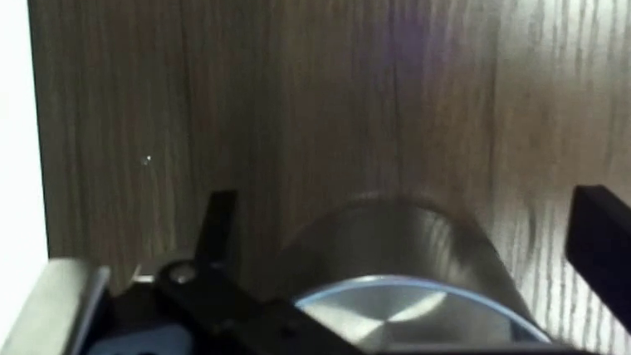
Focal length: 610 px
Can you tell how far the spot at [145, 11] is from the camera? I need it in centimetres.

I'd say 20 cm.

Distance of the pot at pixel [393, 242] from the lens? I need it in centimetres.

Close to 18 cm.

I'm wondering how far the spot at [136, 24] is from the pot at pixel [393, 242]. I need it in centimetres.

Somewhere around 11 cm.

At what distance from the camera does the spot at [530, 165] appear? I need it in centimetres.

Roughly 20 cm.

What depth would a depth sensor at the camera report for the spot at [279, 254]? I need it in centimetres.

It's 21 cm away.

The spot at [511, 247] is how far from the camera? I need it in centimetres.

That's 21 cm.

What's the distance from my viewpoint to the spot at [136, 24]? I need it in centimetres.

I'd say 20 cm.

